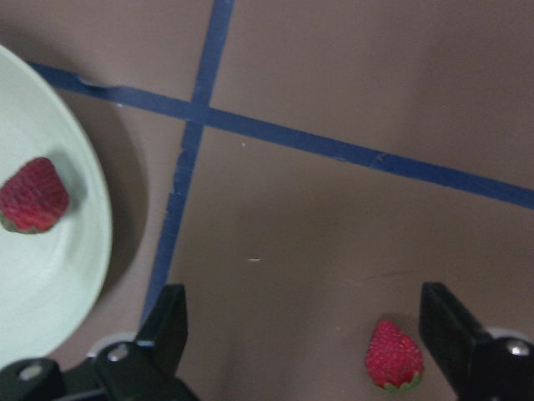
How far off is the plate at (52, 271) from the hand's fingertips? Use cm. 14.7 centimetres
